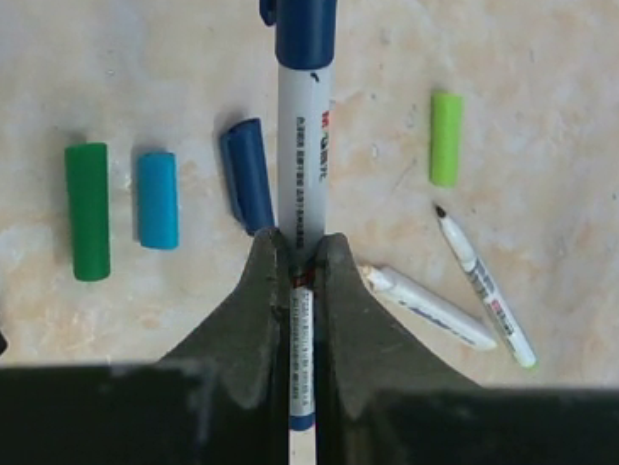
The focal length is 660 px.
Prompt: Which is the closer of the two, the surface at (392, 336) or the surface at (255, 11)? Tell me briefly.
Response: The surface at (392, 336) is nearer.

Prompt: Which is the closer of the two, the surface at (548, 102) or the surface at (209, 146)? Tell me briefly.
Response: The surface at (209, 146) is nearer.

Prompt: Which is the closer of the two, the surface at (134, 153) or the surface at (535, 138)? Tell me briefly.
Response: The surface at (134, 153) is nearer.

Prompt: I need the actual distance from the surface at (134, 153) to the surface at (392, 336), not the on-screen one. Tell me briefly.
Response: roughly 14.4 centimetres

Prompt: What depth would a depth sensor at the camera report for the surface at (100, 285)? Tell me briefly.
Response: 21.5 centimetres.

